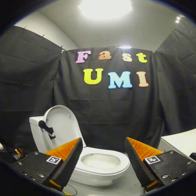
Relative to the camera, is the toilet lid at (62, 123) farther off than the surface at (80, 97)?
no
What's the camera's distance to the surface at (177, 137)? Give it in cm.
Estimated at 25.5 centimetres.
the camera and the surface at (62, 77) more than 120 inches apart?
no
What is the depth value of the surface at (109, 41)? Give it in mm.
That's 2758 millimetres.
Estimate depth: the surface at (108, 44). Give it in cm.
I'd estimate 291.1 centimetres.
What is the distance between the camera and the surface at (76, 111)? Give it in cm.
The camera is 120.7 centimetres from the surface at (76, 111).
